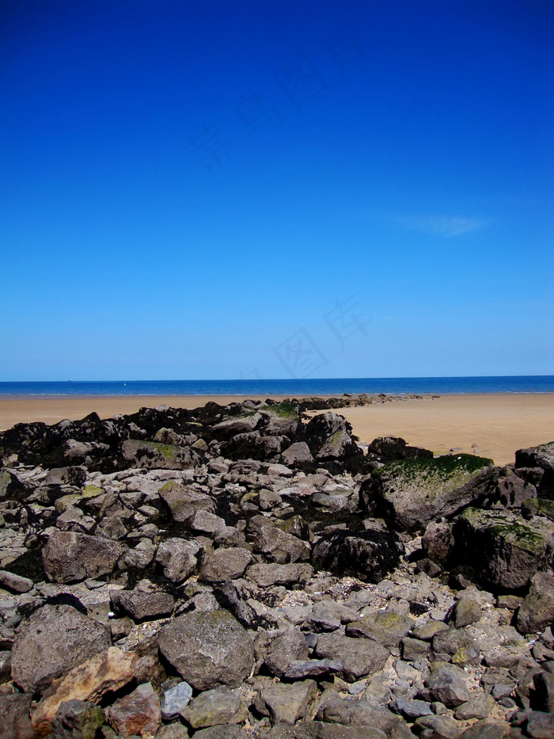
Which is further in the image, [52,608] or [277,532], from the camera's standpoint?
[277,532]

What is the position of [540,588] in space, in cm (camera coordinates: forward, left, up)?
(488, -247, -205)

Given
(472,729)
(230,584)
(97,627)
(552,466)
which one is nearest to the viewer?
(472,729)

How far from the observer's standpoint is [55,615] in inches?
171

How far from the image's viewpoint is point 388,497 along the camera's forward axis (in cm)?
688

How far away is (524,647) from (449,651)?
0.68 meters

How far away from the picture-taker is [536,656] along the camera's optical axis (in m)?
4.22

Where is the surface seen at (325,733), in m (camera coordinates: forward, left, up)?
(3.38, -0.32, -2.36)

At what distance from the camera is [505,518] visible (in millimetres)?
5883

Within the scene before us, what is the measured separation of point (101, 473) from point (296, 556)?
4.87 m

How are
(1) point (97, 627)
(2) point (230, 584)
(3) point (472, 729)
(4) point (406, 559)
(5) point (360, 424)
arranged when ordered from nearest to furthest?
(3) point (472, 729) → (1) point (97, 627) → (2) point (230, 584) → (4) point (406, 559) → (5) point (360, 424)

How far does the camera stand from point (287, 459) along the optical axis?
33.8 ft

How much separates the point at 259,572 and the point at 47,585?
2274 mm

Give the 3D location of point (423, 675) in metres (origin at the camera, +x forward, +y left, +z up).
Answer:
(4.05, -1.14, -2.38)

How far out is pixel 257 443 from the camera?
424 inches

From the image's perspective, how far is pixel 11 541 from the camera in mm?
6719

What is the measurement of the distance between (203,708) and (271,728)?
0.53 meters

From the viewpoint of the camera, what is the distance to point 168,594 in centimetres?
503

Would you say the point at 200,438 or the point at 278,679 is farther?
the point at 200,438

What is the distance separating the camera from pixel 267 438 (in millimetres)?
10812

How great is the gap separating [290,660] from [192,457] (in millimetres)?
6137

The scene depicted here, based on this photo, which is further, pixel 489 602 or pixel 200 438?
pixel 200 438

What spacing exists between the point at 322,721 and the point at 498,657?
159cm
